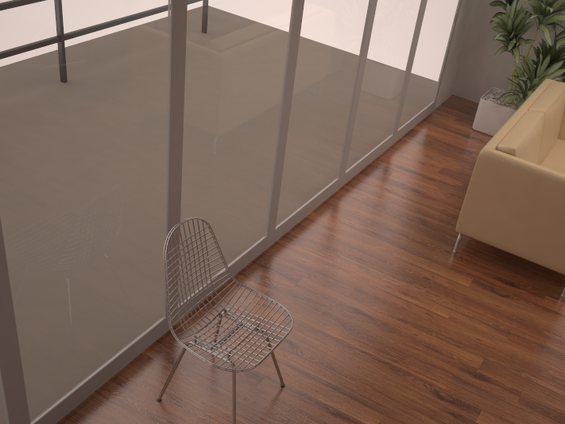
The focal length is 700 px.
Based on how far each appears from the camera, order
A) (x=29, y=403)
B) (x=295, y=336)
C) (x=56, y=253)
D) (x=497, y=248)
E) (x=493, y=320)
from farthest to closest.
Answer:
1. (x=497, y=248)
2. (x=493, y=320)
3. (x=295, y=336)
4. (x=29, y=403)
5. (x=56, y=253)

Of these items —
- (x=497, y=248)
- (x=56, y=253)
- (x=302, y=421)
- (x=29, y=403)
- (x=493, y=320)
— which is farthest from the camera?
(x=497, y=248)

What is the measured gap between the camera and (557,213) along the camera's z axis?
14.2 feet

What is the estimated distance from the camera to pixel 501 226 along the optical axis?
180 inches

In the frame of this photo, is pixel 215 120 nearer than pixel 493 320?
Yes

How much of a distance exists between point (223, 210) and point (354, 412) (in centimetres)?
131

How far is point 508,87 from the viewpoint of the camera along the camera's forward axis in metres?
6.53

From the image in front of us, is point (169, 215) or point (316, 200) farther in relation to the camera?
point (316, 200)

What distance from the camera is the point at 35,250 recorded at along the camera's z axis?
2721 mm

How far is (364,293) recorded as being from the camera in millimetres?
4338

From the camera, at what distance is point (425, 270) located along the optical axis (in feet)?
15.2

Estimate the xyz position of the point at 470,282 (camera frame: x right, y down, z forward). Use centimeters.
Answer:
(125, 46, 458)

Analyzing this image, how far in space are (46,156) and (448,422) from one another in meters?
2.31

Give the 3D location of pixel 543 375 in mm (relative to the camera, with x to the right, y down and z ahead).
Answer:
(1495, 934, 3876)

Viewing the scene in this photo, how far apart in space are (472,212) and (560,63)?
2267 mm

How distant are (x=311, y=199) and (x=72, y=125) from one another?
8.34 ft

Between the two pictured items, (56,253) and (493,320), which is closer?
(56,253)

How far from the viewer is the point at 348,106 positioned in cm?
496

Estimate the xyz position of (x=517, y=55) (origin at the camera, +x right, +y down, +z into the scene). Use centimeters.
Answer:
(205, -136, 612)

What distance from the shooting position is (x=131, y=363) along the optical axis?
3.62m

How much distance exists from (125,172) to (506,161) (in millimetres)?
2486

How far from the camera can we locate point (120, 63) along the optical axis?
9.09 ft

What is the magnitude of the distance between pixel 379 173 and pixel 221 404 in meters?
2.83
